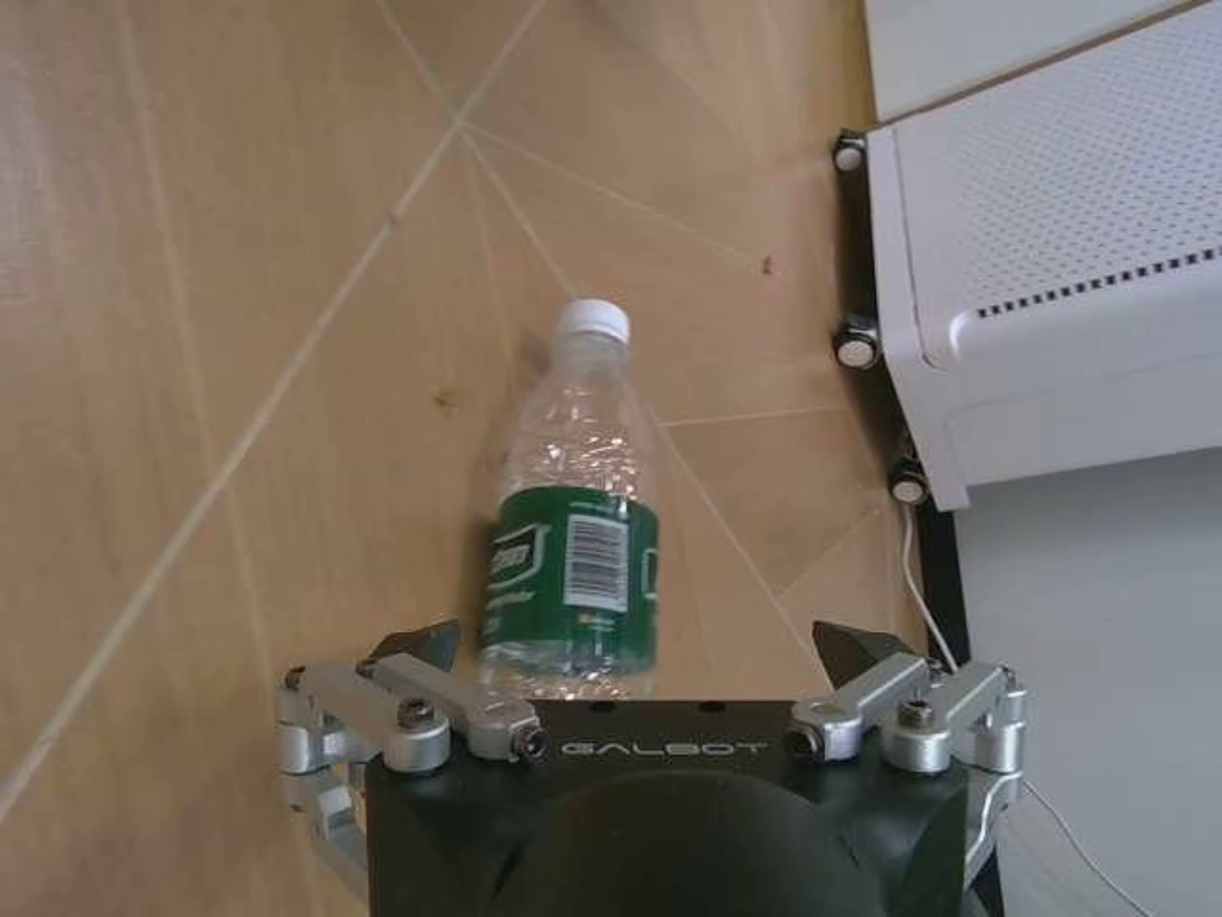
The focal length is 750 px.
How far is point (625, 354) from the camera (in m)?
0.322
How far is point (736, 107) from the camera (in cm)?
73.7
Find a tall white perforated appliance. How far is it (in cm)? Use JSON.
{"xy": [1045, 209], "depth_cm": 89.5}
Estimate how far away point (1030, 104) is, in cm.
105.2
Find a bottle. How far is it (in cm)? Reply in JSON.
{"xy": [569, 612], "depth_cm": 24.4}
